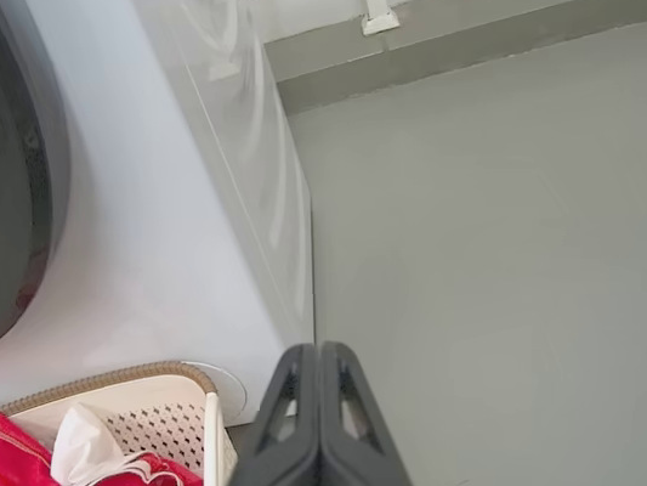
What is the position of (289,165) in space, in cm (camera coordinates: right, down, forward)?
(-5.2, -10.6, 84.7)

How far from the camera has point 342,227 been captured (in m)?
0.919

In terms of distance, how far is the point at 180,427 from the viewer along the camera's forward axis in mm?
588

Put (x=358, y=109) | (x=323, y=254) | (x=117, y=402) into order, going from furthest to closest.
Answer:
(x=358, y=109) → (x=323, y=254) → (x=117, y=402)

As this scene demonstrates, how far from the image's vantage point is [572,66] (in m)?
1.154

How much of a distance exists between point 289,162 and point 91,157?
446 mm

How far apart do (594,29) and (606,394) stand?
90.8 cm

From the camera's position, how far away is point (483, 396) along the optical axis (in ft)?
1.973

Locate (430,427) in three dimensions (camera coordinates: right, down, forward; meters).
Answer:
(0.105, 0.184, 0.588)

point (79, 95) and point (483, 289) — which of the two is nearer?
point (79, 95)

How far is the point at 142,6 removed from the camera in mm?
386

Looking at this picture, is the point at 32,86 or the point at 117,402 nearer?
the point at 32,86

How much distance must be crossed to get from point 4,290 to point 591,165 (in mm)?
771

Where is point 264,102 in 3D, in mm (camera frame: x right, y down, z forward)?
(-78, -173, 763)

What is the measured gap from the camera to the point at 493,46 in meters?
1.263

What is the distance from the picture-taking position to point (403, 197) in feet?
3.100

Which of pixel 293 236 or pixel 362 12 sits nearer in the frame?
pixel 293 236

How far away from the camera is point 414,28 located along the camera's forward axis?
131.5 centimetres

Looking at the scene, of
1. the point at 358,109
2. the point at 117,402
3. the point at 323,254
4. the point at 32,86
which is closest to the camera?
the point at 32,86

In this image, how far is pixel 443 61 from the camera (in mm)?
1277

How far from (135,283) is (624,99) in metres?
0.855

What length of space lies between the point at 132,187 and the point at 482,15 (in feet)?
3.379

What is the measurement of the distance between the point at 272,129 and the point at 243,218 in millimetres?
288
